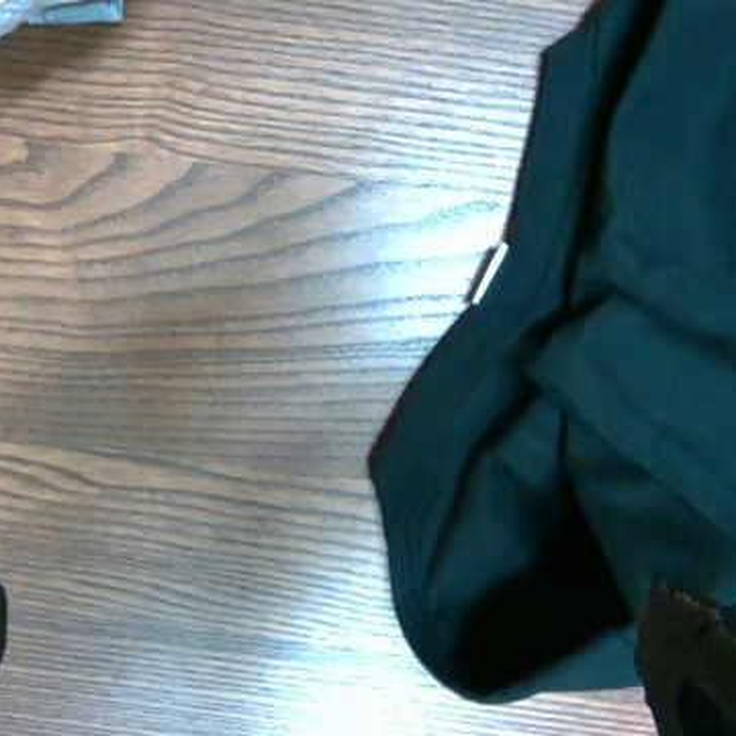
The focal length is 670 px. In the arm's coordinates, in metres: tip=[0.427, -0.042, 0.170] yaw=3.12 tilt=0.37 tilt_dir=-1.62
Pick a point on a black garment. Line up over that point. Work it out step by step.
Black garment: at (683, 422)
Where the gripper would land: (319, 415)
Gap right in the image ≈ 0.147 m
Gap up in the image ≈ -0.001 m
Image right, in the arm's axes = (cos(yaw), sin(yaw)) = (cos(3.12), sin(3.12)) = (-1.000, 0.022)
Image up, in the arm's axes = (-sin(yaw), cos(yaw)) = (-0.022, -1.000)
Move = gap right × image right + gap up × image up = 0.147 × (-1.000, 0.022) + (-0.001) × (-0.022, -1.000) = (-0.147, 0.004) m
Target = tip + move = (0.427, -0.042) + (-0.147, 0.004) = (0.280, -0.038) m
Length of the move = √((-0.147)² + 0.004²) = 0.147 m
Lined up before the move (within 0.02 m)? 0.147 ≥ 0.02, so no
